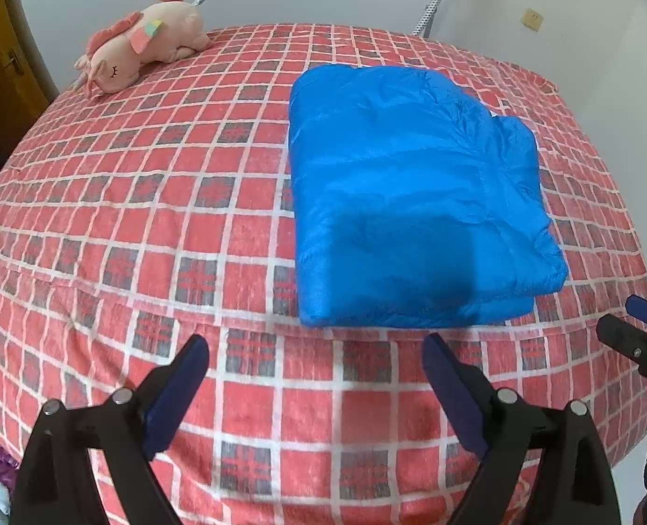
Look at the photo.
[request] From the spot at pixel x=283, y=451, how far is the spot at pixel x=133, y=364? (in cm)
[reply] 14.9 cm
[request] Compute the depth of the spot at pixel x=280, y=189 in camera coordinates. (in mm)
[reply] 292 mm
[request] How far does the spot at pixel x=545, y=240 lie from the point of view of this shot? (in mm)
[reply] 184 mm
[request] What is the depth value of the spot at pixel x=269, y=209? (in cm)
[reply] 28.0 cm
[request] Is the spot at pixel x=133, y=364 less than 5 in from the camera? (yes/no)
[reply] no
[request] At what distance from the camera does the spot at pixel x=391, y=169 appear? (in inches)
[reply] 8.0 in
